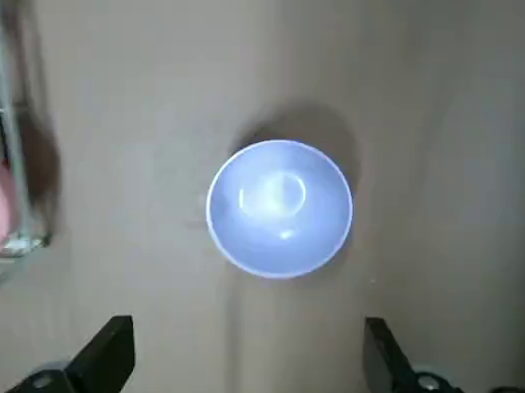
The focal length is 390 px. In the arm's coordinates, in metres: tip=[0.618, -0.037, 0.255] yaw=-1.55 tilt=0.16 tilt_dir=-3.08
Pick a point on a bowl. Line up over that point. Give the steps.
Bowl: pixel (280, 201)
Spot straight below the gripper: (265, 177)
Error right in the image ~ 0.015 m
Error up in the image ~ -0.026 m
Image right, in the arm's axes = (cos(yaw), sin(yaw)) = (cos(-1.55), sin(-1.55)) = (0.021, -1.000)
Image up, in the arm's axes = (-sin(yaw), cos(yaw)) = (1.000, 0.021)
Move = error right * image right + error up * image up = 0.015 * (0.021, -1.000) + (-0.026) * (1.000, 0.021) = (-0.026, -0.016) m
New position = tip + move = (0.618, -0.037) + (-0.026, -0.016) = (0.592, -0.053) m
Distance to move = sqrt((-0.026)**2 + (-0.016)**2) = 0.031 m
Already lined up (within 0.02 m)? 0.031 >= 0.02, so no
